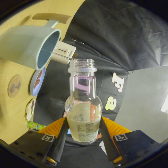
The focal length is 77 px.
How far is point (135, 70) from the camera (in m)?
1.511
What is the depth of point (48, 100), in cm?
76.8
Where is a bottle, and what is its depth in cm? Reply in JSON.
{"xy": [83, 102], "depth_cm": 10.3}
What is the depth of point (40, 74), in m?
0.461
